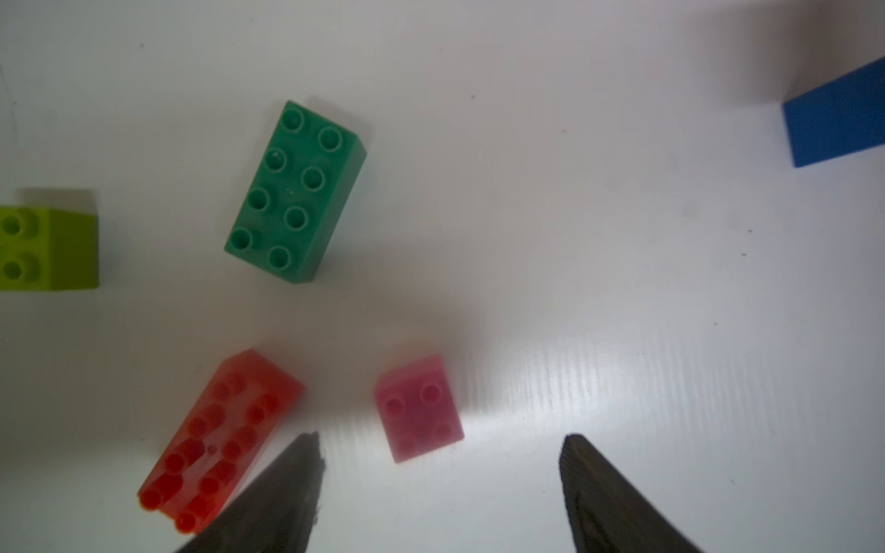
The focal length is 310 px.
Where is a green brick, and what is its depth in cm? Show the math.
Location: (315, 154)
Edge pixels: (264, 270), (329, 121)
Apparent size = √((329 − 264)² + (270 − 121)²) = 163 px
True size ≈ 6.1 cm
Distance from the camera = focal length × true size ÷ apparent size = 310 × 6.1 ÷ 163 = 11.6 cm
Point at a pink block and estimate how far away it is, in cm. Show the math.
Location: (413, 394)
Edge pixels: (381, 419), (452, 398)
Apparent size = √((452 − 381)² + (419 − 398)²) = 74 px
True size ≈ 3.1 cm
Distance from the camera = focal length × true size ÷ apparent size = 310 × 3.1 ÷ 74 = 13.0 cm
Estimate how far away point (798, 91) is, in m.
0.148
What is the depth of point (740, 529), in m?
0.155
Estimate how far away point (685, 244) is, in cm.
14.7
